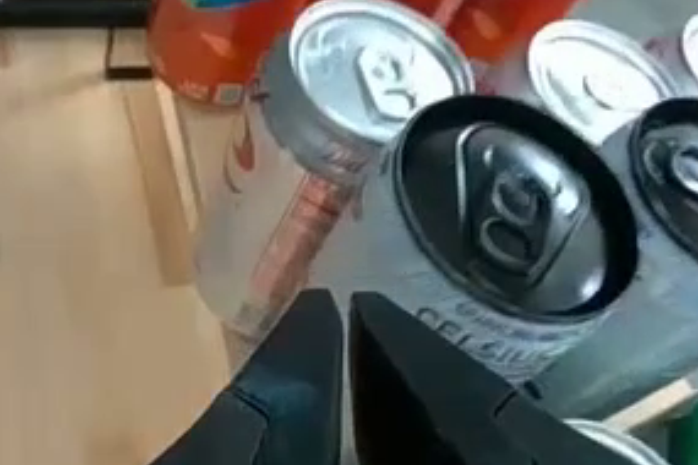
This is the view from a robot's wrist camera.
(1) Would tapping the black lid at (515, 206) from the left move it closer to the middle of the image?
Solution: No
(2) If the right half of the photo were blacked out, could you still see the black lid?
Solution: No
